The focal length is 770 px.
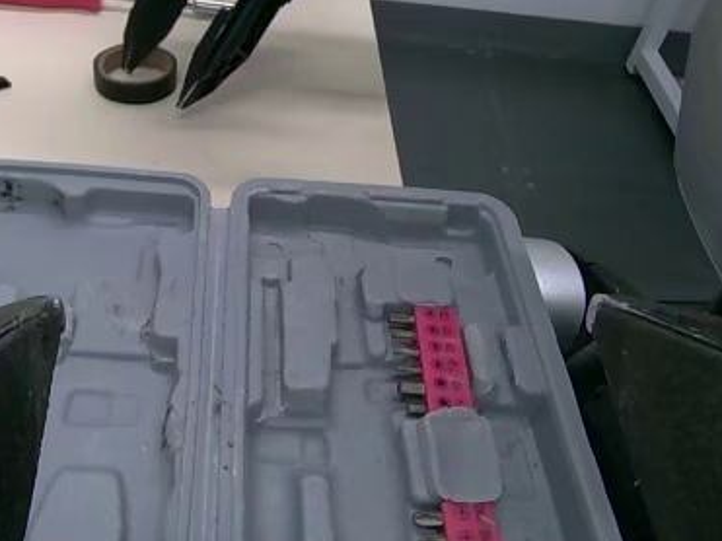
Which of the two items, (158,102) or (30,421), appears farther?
(158,102)

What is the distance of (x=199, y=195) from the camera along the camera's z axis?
30.4 cm

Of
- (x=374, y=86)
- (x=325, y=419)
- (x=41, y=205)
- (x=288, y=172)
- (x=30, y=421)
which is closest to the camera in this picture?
(x=30, y=421)

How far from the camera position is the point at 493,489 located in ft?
0.786

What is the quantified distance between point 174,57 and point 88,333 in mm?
184

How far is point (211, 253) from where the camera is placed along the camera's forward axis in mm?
288

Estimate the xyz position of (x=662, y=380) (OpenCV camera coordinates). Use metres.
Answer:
(0.033, 0.012, 0.089)

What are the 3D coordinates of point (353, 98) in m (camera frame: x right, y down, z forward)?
(-0.004, -0.090, 0.404)

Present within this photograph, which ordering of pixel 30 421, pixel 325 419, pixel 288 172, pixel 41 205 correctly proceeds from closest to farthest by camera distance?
pixel 30 421
pixel 325 419
pixel 41 205
pixel 288 172

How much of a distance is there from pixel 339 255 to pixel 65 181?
0.380 ft

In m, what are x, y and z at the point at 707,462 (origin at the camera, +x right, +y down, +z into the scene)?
(0.034, 0.019, 0.081)

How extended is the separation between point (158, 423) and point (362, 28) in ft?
0.968

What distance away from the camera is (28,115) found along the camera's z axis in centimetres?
35.7

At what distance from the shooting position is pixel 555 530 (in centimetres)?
24.7

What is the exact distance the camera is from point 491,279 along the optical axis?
0.312 meters

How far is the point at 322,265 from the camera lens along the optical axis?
0.970 feet

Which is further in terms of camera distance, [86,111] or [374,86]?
[374,86]

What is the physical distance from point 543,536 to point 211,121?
239 mm

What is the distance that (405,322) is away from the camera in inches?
11.24

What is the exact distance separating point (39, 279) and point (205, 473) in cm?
10.7

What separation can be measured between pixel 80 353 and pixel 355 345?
0.097m

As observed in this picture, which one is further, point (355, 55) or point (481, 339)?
point (355, 55)

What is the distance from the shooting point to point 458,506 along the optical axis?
0.772 ft
